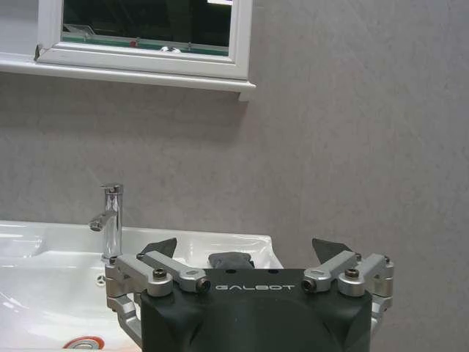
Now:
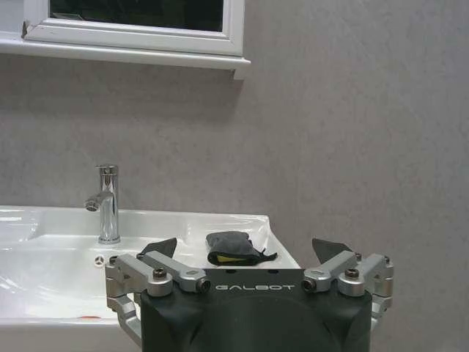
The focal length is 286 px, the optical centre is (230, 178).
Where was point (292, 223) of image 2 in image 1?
[294, 243]
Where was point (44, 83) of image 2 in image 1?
[53, 102]
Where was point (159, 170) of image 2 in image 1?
[163, 189]
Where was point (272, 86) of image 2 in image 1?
[277, 107]
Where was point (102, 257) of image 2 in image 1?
[104, 277]
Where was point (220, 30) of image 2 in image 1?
[227, 54]
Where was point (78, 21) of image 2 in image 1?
[89, 45]
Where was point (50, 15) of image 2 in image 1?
[62, 39]
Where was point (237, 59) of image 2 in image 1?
[242, 83]
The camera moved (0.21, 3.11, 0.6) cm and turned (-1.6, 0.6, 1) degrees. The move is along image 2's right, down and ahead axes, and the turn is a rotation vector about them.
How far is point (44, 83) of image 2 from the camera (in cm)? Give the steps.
In image 1: (53, 102)
Lens distortion: small
With the camera's turn undone = (53, 102) rotated by (1.6, -0.6, -1) degrees = (46, 96)
Disparity in y = 96 - 83 = 13 px
Pixels from centre = 96 - 178 = -82 px
Depth = (focal length * move down - pixels from centre * move ahead) / disparity = (286 * 3.11 - (-82) * 0.6) / 13 = (889.46 - (-49.2)) / 13 = 938.66 / 13 = 72.2 cm
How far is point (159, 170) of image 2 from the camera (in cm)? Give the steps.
In image 1: (163, 189)
Lens distortion: small
With the camera's turn undone = (163, 189) rotated by (1.6, -0.6, -1) degrees = (160, 182)
Disparity in y = 182 - 170 = 12 px
Pixels from centre = 182 - 178 = 4 px
Depth = (focal length * move down - pixels from centre * move ahead) / disparity = (286 * 3.11 - 4 * 0.6) / 12 = (889.46 - 2.4) / 12 = 887.06 / 12 = 73.9 cm
